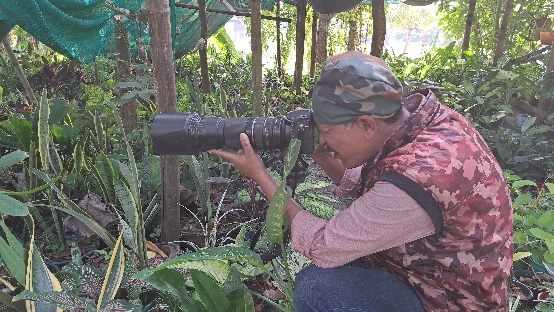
Operator: Does the width of the rolled shirt sleeve near (362, 226) exceed 40 centimetres?
Robot: no
Operator: Does the width of the camouflage cap near (355, 90) exceed 10 centimetres?
Robot: yes
Operator: Give the true size of the telephoto lens near (229, 132) along its longest axis. [centimetres]
Robot: 44.0
